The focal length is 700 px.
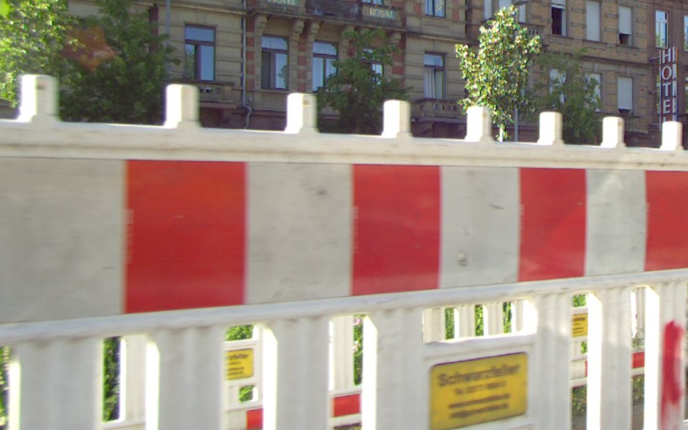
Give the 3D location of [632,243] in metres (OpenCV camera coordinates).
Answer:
(0.72, 0.07, 1.66)

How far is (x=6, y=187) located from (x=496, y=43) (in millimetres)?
18459

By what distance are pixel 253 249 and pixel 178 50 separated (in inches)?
675

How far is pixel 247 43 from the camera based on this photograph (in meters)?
29.7

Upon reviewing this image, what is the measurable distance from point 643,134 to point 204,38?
2405cm

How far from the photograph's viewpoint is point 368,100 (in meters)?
24.6

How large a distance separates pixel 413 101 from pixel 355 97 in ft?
19.6

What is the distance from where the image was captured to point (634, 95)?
37.3 m

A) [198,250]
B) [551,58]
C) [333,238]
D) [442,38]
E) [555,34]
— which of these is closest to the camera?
[198,250]

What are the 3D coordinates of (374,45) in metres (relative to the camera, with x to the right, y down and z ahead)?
(1.19, -6.10, 26.27)

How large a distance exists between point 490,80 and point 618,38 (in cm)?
2535

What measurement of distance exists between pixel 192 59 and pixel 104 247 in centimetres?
1716

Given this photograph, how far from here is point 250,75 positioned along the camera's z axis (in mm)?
29760

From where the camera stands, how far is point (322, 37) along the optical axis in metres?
31.1

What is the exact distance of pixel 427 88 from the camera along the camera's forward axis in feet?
109

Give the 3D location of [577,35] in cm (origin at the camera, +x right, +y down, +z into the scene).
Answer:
(1241, -922, 3558)

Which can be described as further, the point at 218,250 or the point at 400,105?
the point at 400,105

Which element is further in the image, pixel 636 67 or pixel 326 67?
pixel 636 67

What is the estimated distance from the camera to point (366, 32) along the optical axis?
1037 inches

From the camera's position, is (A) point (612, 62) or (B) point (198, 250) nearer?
(B) point (198, 250)

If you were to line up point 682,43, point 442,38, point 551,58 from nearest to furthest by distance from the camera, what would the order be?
1. point 551,58
2. point 442,38
3. point 682,43

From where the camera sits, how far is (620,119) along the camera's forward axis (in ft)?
119

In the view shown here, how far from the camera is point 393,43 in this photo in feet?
85.6
